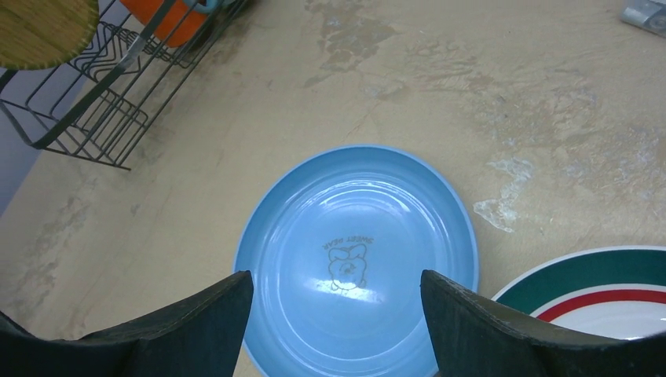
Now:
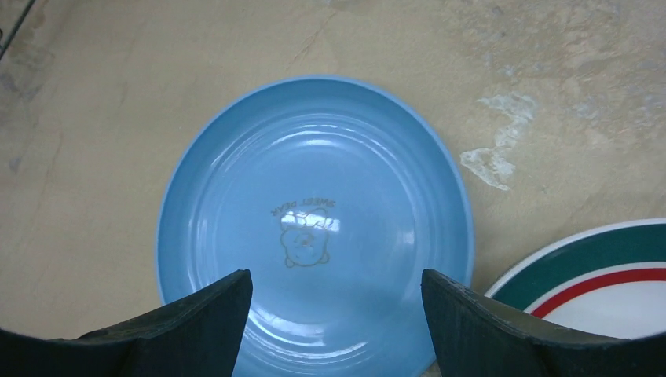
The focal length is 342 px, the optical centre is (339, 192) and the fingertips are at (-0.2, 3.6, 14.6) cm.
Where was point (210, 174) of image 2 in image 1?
[277, 217]
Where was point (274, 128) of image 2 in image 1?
[328, 183]
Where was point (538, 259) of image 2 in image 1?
[528, 276]
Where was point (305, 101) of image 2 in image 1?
[353, 163]
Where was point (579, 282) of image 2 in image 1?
[566, 299]
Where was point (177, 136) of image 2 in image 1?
[255, 190]
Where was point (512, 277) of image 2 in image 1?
[507, 290]
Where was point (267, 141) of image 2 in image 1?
[322, 193]
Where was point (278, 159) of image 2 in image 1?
[331, 206]
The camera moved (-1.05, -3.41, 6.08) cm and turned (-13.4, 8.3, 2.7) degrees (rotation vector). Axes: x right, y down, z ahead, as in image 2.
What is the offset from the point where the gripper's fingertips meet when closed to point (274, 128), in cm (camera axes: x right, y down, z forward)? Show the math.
In image 1: (328, 183)
Lens distortion: small
Corrected for the turn = (328, 183) rotated by (13.4, -8.3, -2.7) degrees = (274, 102)
Parallax in y = 102 - 128 = -26 px
Pixels from centre = 102 - 192 = -90 px
Depth = (focal length × move down - pixels from centre × move ahead) / parallax = (342 × (-3.41) - (-90) × 6.08) / (-26) = (-1166.22 - (-547.2)) / (-26) = -619.02 / (-26) = 23.8 cm
Right of the camera = (x - centre x) × depth / focal length = (274 - 339) × 23.8 / 342 = -4.5 cm
Down from the camera = (y - centre y) × depth / focal length = (128 - 192) × 23.8 / 342 = -4.5 cm
Offset = (right, down, depth) - fingertips = (-4.5, -4.5, 23.8) - (-0.2, 3.6, 14.6) = (-4.3, -8.1, 9.2) cm
Would the fingertips close on that exact spot? no
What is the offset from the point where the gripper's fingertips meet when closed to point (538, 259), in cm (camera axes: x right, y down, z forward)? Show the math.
In image 1: (528, 276)
Lens distortion: small
Corrected for the turn = (528, 276) rotated by (13.4, -8.3, -2.7) degrees = (465, 185)
Parallax in y = 185 - 259 = -74 px
Pixels from centre = 185 - 192 = -7 px
Depth = (focal length × move down - pixels from centre × move ahead) / parallax = (342 × (-3.41) - (-7) × 6.08) / (-74) = (-1166.22 - (-42.56)) / (-74) = -1123.66 / (-74) = 15.2 cm
Right of the camera = (x - centre x) × depth / focal length = (538 - 339) × 15.2 / 342 = 8.8 cm
Down from the camera = (y - centre y) × depth / focal length = (259 - 192) × 15.2 / 342 = 3.0 cm
Offset = (right, down, depth) - fingertips = (8.8, 3.0, 15.2) - (-0.2, 3.6, 14.6) = (9.0, -0.6, 0.6) cm
Would the fingertips close on that exact spot? no
